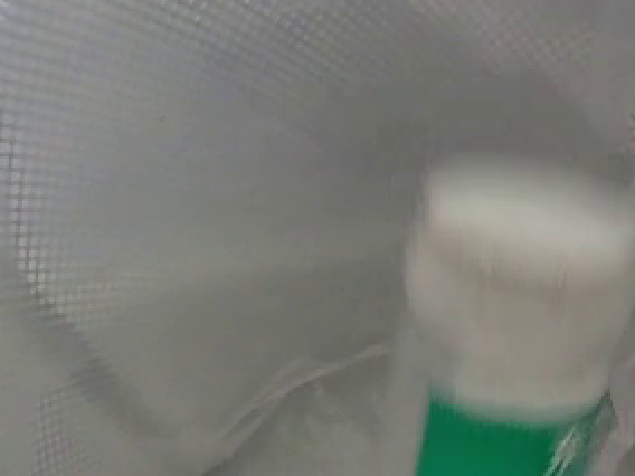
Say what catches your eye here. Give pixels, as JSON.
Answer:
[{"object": "green-label bottle", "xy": [517, 360]}]

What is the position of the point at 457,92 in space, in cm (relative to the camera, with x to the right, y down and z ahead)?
(3.8, -3.9, 23.2)

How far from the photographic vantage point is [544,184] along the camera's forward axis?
0.246 m

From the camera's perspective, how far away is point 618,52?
0.706ft

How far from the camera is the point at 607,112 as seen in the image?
0.758ft

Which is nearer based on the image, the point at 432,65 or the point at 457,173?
the point at 432,65

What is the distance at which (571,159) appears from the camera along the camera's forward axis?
24.3 cm

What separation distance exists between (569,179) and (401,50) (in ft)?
0.215

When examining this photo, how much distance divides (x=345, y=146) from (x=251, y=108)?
0.034 meters

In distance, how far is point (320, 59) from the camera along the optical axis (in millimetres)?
215

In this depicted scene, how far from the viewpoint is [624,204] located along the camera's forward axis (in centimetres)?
24.0

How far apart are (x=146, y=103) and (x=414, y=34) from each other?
6.7 cm

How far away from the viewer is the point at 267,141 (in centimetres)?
23.0

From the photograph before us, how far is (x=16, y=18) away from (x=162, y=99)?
0.040 m

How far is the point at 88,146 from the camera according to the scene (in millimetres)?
196

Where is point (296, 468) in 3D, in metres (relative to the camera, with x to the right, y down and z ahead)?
(-0.007, 0.085, 0.327)

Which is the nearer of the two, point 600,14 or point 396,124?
point 600,14
